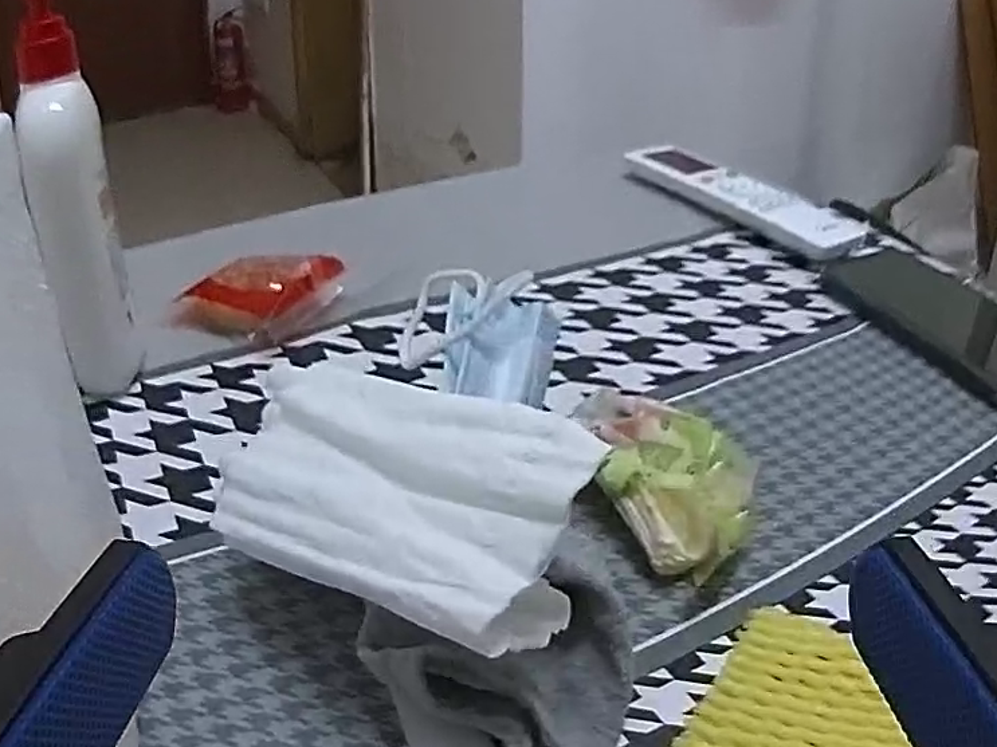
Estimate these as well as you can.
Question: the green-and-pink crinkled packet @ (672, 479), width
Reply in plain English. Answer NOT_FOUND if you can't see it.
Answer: I'd say 4.6cm.

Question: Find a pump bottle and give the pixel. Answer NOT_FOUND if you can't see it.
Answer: (75, 231)

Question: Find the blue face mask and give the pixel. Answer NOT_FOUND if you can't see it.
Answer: (491, 338)

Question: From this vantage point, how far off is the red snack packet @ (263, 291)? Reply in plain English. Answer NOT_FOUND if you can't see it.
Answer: 40.3cm or so.

